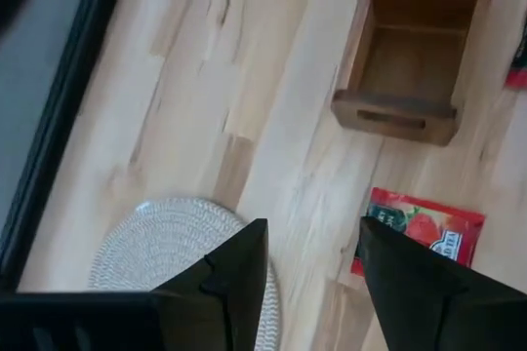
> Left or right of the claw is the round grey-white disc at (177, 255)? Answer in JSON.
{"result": "left"}
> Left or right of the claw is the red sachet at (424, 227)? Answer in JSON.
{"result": "right"}
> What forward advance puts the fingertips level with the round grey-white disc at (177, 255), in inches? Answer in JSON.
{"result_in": 5.6}
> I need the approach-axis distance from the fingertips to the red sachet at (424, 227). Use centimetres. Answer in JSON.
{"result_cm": 10.0}
